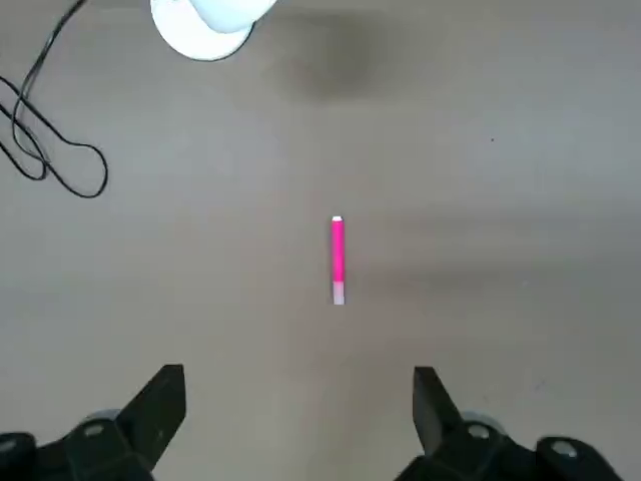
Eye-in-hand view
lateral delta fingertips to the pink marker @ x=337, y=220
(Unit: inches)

Just about 0.9 in right.

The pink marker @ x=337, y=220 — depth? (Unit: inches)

About 22.4 in from the camera.

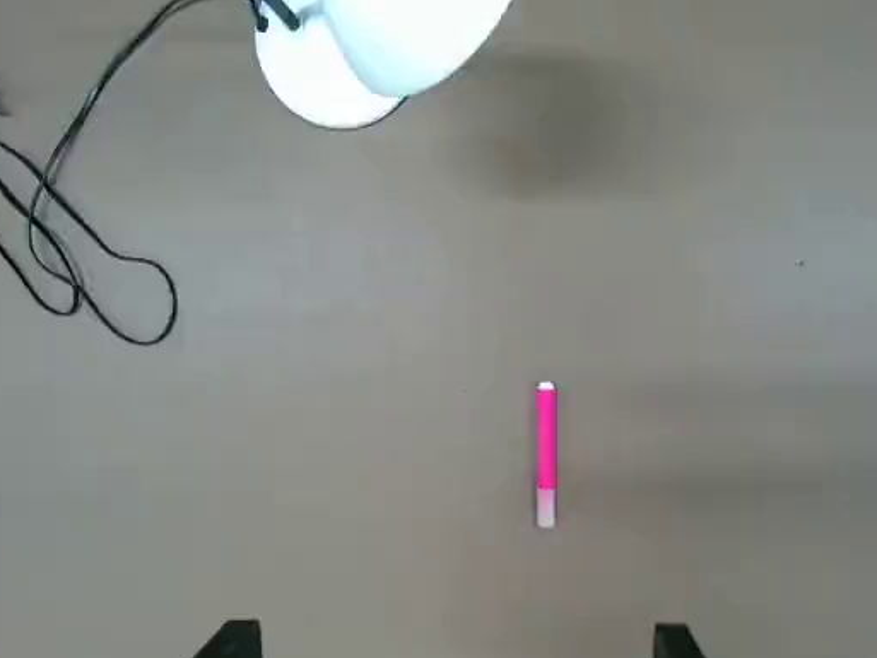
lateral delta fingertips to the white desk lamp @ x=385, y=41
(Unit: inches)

Just about 1.8 in left.

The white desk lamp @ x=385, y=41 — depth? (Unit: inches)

About 12.0 in from the camera.

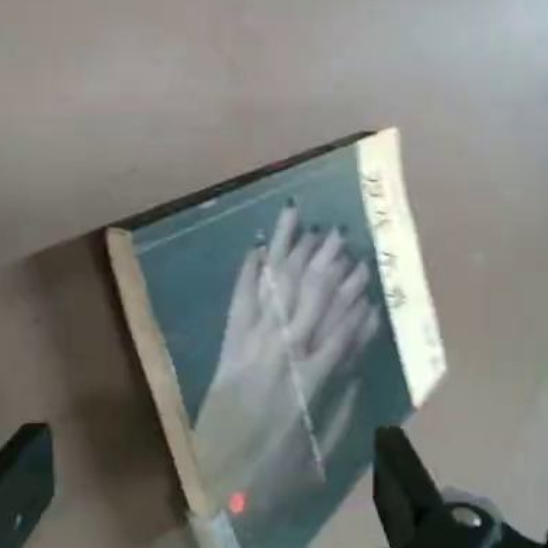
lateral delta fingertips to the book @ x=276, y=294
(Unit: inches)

Just about 0.8 in right.

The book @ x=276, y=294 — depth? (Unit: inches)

About 9.3 in from the camera.

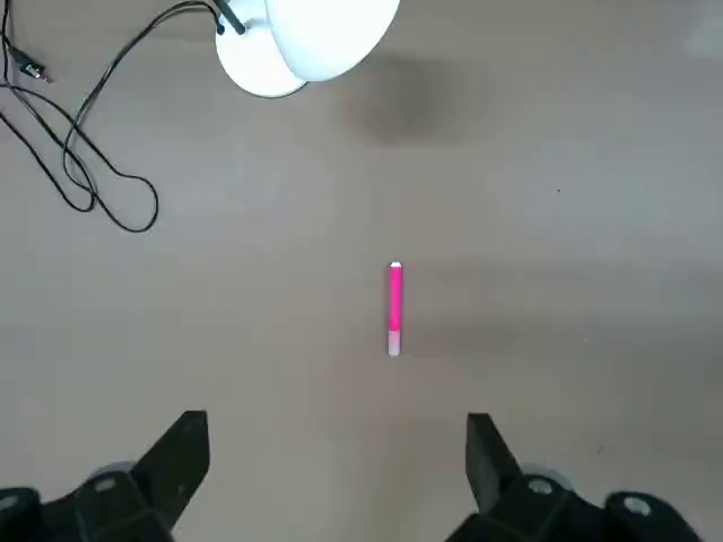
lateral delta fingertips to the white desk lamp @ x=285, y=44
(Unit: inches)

Just about 2.2 in left.

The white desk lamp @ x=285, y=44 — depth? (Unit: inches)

About 13.1 in from the camera.

